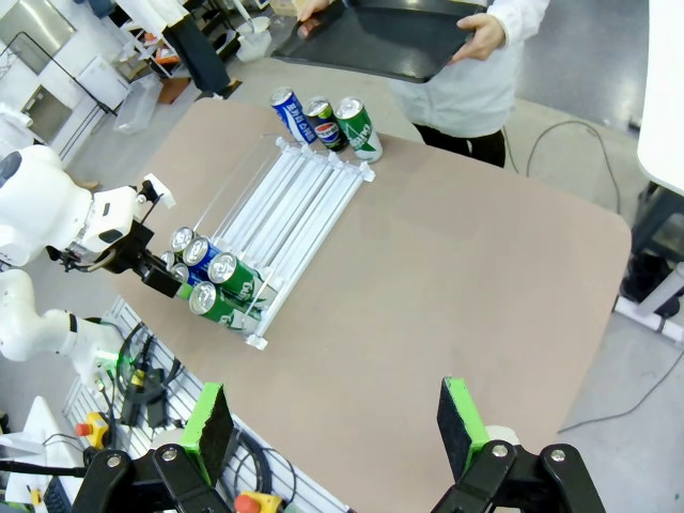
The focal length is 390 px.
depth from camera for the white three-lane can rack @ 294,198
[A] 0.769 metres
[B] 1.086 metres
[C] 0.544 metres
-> A
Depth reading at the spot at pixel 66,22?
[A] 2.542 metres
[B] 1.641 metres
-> A
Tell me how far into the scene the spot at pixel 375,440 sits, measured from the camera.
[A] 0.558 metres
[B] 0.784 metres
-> A
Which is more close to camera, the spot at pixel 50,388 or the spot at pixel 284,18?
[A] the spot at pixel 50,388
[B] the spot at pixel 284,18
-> A
